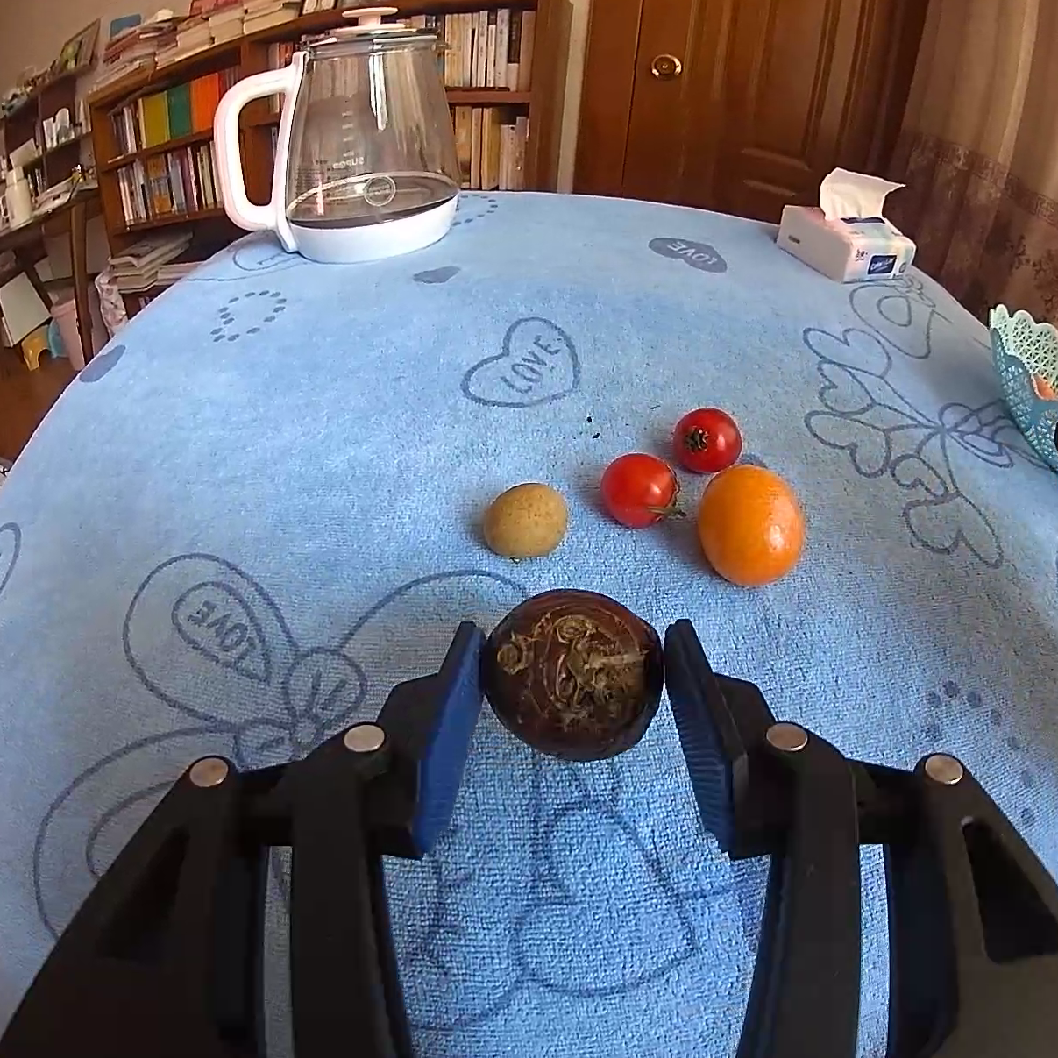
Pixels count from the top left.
**Give me the width of the dark fruit at (571, 682), please. Reply in plain English.**
The span of the dark fruit at (571, 682) from edge to edge is 40 mm.

**Straight-line distance, the desk at (316, 410) to the kettle at (369, 147)? Reply in plain English.**
From the desk at (316, 410) to the kettle at (369, 147) it is 243 mm.

